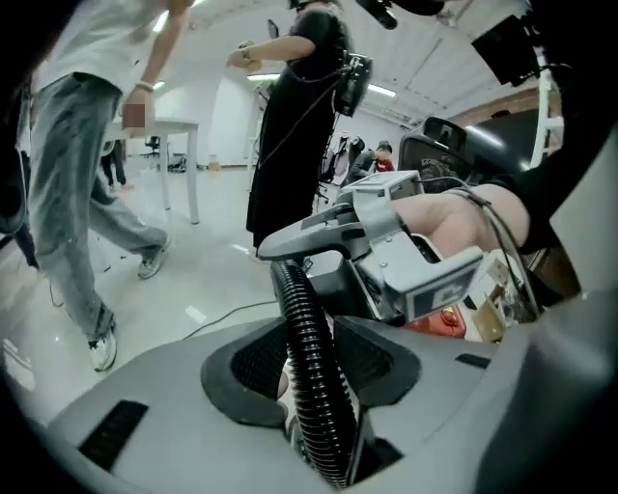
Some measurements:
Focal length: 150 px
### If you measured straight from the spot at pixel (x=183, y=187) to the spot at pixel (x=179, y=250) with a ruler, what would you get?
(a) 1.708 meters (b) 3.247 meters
(a)

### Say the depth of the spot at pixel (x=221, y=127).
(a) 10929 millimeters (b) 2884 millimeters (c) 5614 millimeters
(b)

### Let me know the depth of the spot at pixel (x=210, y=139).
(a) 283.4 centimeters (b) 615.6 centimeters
(a)

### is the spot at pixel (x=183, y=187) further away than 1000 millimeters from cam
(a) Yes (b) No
(a)

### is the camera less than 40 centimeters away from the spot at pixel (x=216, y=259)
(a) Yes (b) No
(b)

